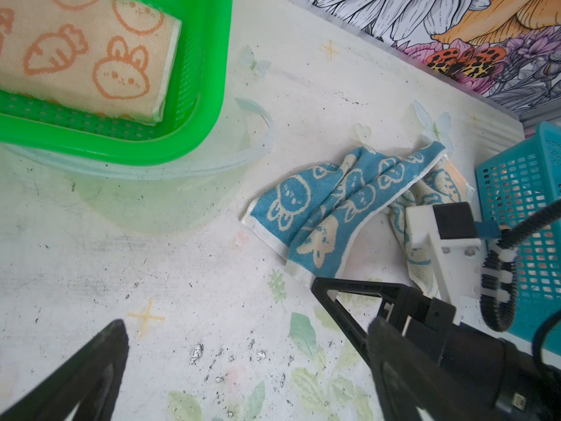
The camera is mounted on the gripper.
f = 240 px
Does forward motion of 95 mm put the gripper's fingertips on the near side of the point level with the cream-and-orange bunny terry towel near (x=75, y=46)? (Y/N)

Y

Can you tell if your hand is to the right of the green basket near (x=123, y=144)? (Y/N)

Y

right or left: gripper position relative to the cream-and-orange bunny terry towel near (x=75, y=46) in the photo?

right

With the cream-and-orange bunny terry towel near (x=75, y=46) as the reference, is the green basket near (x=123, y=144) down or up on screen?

down

